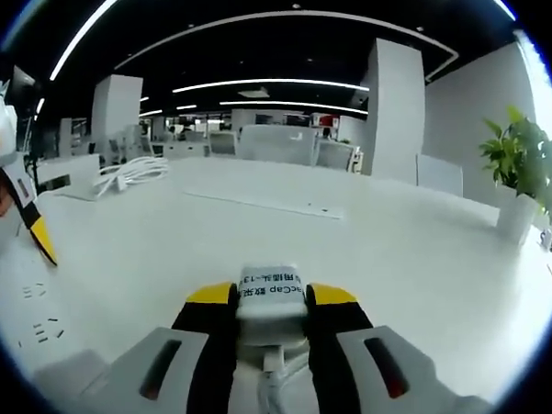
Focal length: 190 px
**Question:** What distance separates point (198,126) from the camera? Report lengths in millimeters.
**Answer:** Roughly 4468 mm.

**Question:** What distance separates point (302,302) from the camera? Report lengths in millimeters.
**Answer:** Roughly 86 mm.

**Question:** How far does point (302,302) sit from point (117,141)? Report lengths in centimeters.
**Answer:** Roughly 455.6 cm.

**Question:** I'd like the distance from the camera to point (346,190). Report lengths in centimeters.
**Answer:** Roughly 46.9 cm.

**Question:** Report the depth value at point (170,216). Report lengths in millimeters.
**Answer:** Roughly 243 mm.

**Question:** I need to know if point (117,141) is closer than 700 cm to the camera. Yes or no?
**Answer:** Yes.

